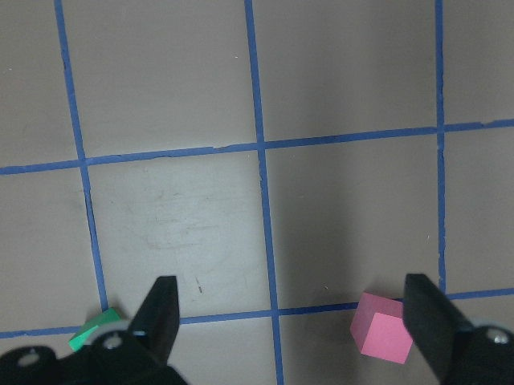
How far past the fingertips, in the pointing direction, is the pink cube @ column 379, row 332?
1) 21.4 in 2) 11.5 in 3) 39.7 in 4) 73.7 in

2

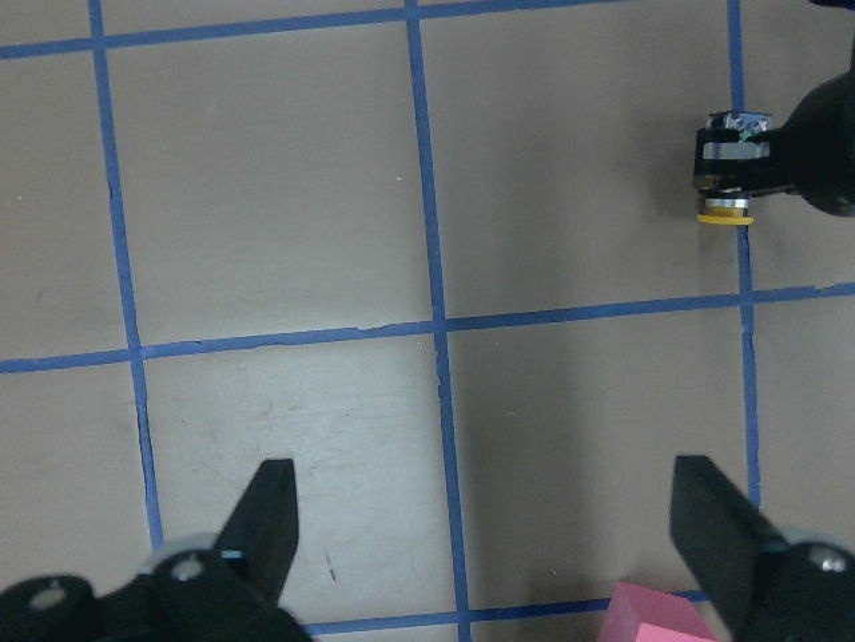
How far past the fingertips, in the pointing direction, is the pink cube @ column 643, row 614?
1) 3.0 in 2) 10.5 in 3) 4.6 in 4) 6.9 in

2

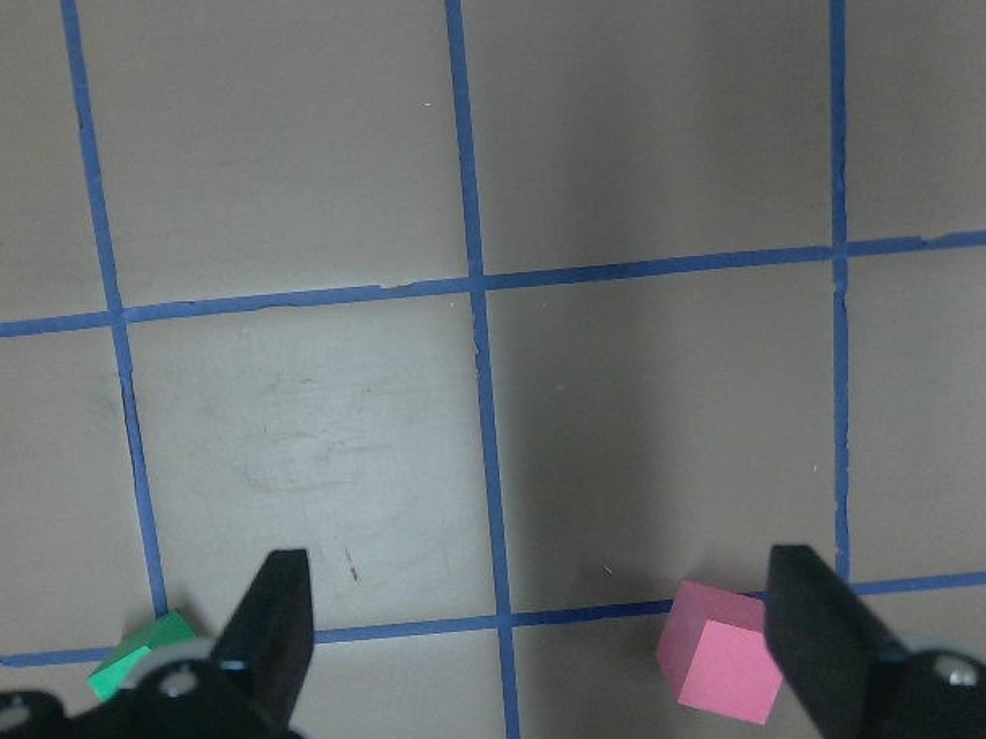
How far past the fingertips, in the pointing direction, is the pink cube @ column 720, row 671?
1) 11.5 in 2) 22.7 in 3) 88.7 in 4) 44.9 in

1

